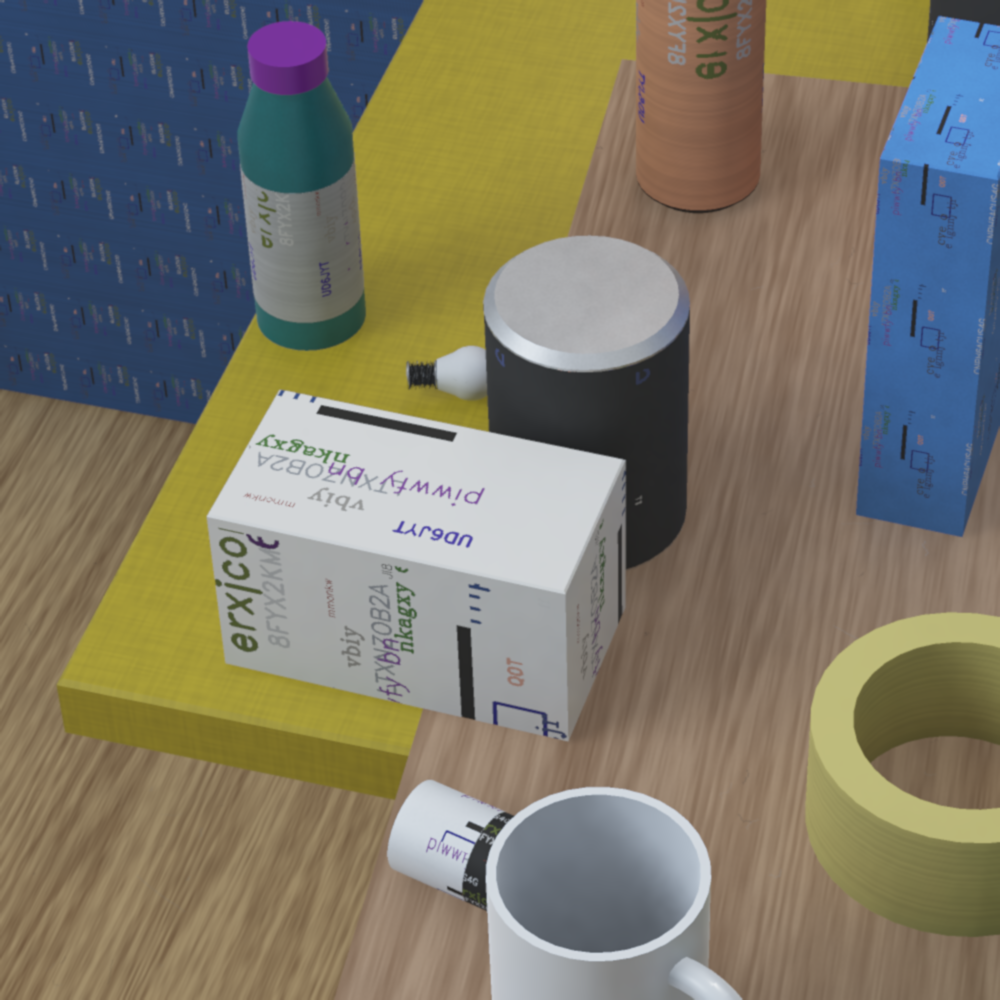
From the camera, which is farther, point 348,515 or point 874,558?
point 874,558

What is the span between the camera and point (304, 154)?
121.5 cm

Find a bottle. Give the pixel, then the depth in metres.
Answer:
(300,193), 1.226 metres

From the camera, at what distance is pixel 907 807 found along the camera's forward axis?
3.385 feet

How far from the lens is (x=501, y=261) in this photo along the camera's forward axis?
131.9cm

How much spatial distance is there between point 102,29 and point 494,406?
121.3 centimetres

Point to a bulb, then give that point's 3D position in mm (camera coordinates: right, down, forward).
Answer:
(453, 374), at (-18, -49, 1243)

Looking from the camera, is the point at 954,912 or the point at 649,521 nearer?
the point at 954,912

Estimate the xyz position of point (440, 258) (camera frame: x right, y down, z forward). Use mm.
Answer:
(-25, -101, 1321)

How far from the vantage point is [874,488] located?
118.8 centimetres

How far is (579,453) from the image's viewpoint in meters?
1.12

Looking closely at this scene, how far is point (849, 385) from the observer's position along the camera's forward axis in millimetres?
1255

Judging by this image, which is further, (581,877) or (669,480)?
(669,480)

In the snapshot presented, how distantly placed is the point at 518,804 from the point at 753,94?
354 mm

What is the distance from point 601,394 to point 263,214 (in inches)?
7.63

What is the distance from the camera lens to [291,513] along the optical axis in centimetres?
110.1

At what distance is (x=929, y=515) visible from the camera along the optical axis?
3.897 feet

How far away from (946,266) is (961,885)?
0.721ft

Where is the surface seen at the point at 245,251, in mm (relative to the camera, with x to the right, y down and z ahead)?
(-193, -188, 2394)
